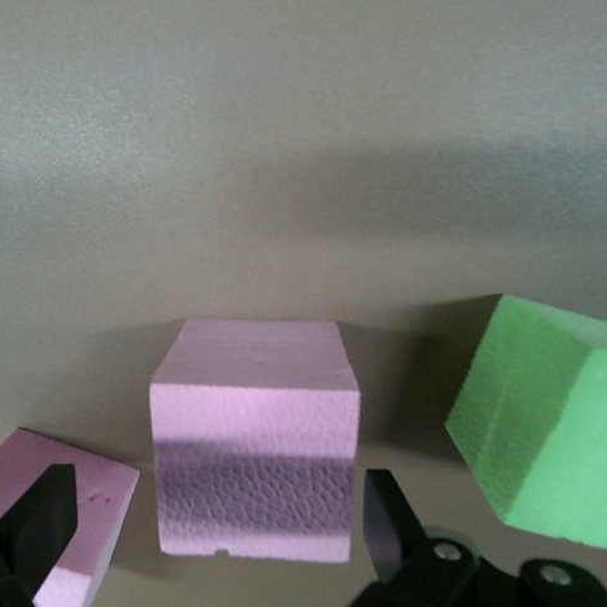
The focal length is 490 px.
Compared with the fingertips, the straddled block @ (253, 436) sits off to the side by 1.1 cm right.
